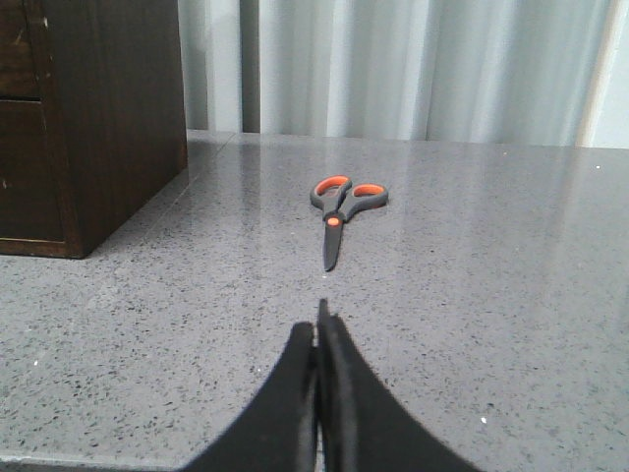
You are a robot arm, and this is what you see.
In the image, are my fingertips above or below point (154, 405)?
Above
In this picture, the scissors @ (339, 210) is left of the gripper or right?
Right
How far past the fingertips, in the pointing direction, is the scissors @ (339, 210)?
33.2 centimeters
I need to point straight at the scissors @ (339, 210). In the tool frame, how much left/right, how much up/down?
Right by 2.1 centimeters / down by 7.6 centimeters
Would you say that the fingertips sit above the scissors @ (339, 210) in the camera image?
No
